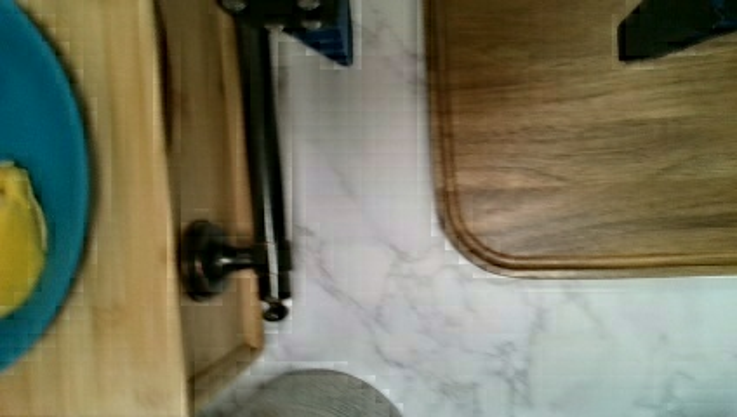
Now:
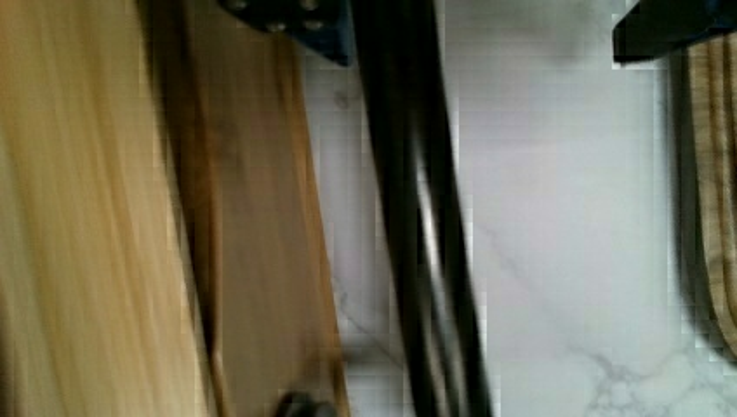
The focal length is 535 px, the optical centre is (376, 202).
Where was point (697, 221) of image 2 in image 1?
[438, 171]
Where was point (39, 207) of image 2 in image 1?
[117, 109]
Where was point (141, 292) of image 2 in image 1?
[148, 141]
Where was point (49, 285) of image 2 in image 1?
[117, 137]
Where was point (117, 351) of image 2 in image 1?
[138, 161]
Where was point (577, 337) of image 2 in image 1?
[382, 235]
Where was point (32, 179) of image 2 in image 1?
[116, 100]
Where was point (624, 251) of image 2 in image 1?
[408, 188]
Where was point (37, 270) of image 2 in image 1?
[114, 131]
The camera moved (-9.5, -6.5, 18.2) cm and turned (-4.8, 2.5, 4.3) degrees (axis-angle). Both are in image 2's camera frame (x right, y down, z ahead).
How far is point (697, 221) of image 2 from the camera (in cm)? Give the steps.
Same point in image 1: (438, 171)
Lens distortion: small
Corrected for the turn = (438, 171) rotated by (4.8, -2.5, -4.3) degrees = (411, 122)
Shift in x = 411 − 697 = -286 px
Pixels from centre = 411 − 376 = 35 px
Depth = (focal length × move right − pixels from centre × move ahead) / shift = (535 × (-9.5) − 35 × 18.2) / (-286) = (-5082.5 − 637) / (-286) = -5719.5 / (-286) = 20.0 cm
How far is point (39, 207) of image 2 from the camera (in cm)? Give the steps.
Same point in image 1: (117, 109)
Lens distortion: small
Corrected for the turn = (117, 109) rotated by (4.8, -2.5, -4.3) degrees = (75, 81)
Shift in y = 81 − 207 = -126 px
Pixels from centre = 81 − 202 = -121 px
Depth = (focal length × move down − pixels from centre × move ahead) / shift = (535 × (-6.5) − (-121) × 18.2) / (-126) = (-3477.5 − (-2202.2)) / (-126) = -1275.3 / (-126) = 10.1 cm
